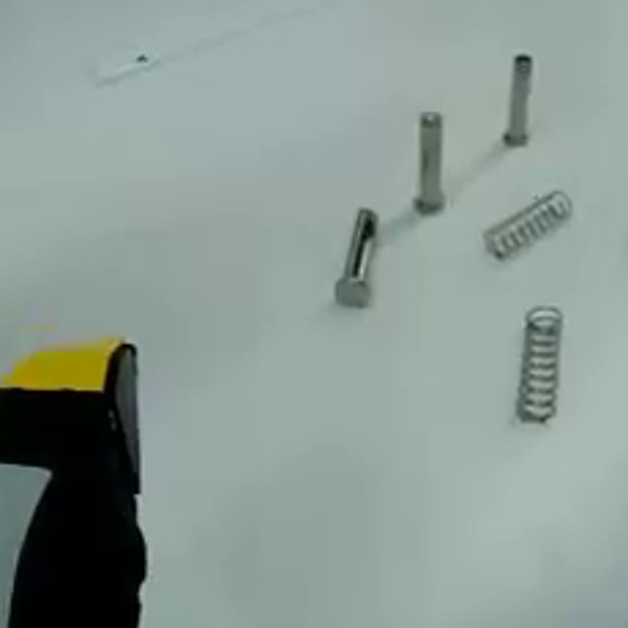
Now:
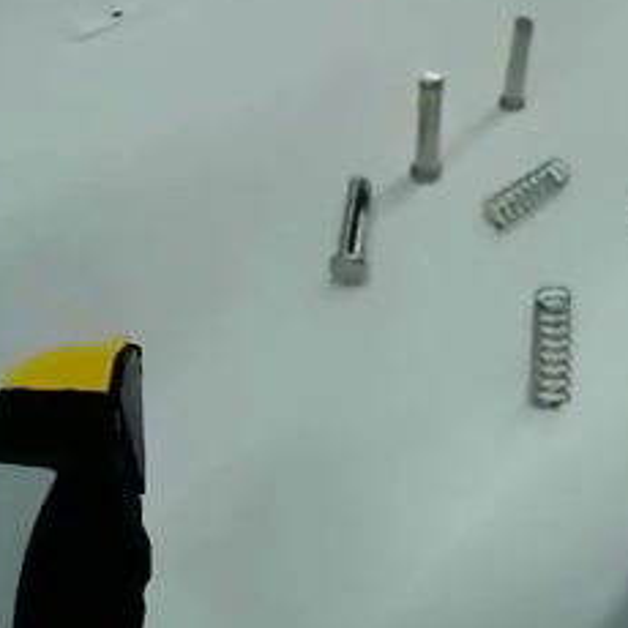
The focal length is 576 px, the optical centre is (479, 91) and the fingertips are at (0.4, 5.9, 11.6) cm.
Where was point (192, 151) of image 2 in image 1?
[208, 187]
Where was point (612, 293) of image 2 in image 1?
[607, 315]
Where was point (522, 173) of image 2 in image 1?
[525, 205]
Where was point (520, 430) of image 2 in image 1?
[509, 442]
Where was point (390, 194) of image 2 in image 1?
[395, 225]
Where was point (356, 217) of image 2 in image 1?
[361, 246]
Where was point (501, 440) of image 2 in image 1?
[489, 450]
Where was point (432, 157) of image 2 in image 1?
[435, 189]
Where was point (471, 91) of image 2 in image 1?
[474, 128]
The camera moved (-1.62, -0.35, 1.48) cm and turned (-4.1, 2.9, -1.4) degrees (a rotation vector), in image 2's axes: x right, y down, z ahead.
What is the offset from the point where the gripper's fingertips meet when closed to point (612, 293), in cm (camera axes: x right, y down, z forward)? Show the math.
Match in image 1: (607, 315)
Lens distortion: large, but it has little effect on this depth
Corrected for the turn = (607, 315) rotated by (4.1, -2.9, 1.4) degrees = (569, 269)
Shift in x = 569 - 612 = -43 px
Pixels from centre = 569 - 479 = 90 px
Depth = (focal length * move right - pixels from centre * move ahead) / shift = (576 * (-1.62) - 90 * 1.48) / (-43) = (-933.12 - 133.2) / (-43) = -1066.32 / (-43) = 24.8 cm
Right of the camera: about 6.1 cm
Down from the camera: about 9.3 cm
From the fingertips = (right, down, depth) - fingertips = (6.1, 9.3, 24.8) - (0.4, 5.9, 11.6) = (5.7, 3.4, 13.2) cm
Would the fingertips close on that exact spot? no
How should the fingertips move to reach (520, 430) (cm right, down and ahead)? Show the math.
Match in image 1: (509, 442)
Lens distortion: large, but it has little effect on this depth
Corrected for the turn = (509, 442) rotated by (4.1, -2.9, 1.4) degrees = (471, 388)
Shift in x = 471 - 520 = -49 px
Pixels from centre = 471 - 479 = -8 px
Depth = (focal length * move right - pixels from centre * move ahead) / shift = (576 * (-1.62) - (-8) * 1.48) / (-49) = (-933.12 - (-11.84)) / (-49) = -921.28 / (-49) = 18.8 cm
Right of the camera: about 1.5 cm
Down from the camera: about 12.6 cm
From the fingertips = (right, down, depth) - fingertips = (1.5, 12.6, 18.8) - (0.4, 5.9, 11.6) = (1.1, 6.7, 7.2) cm
Would the fingertips close on that exact spot? no
